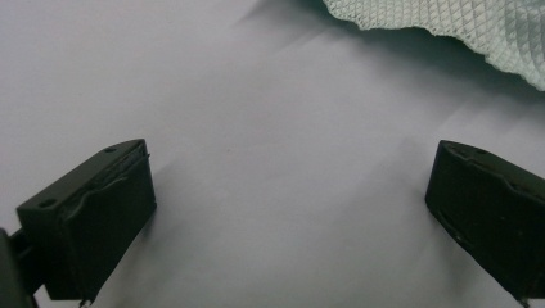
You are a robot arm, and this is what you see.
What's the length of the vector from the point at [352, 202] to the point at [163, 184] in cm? about 6.6 cm
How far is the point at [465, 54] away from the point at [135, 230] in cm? about 14.5 cm
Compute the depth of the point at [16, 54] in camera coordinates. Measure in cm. about 11.9 cm
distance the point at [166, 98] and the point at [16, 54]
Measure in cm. about 7.1 cm
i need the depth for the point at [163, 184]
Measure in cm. about 9.8 cm
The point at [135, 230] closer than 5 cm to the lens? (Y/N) N
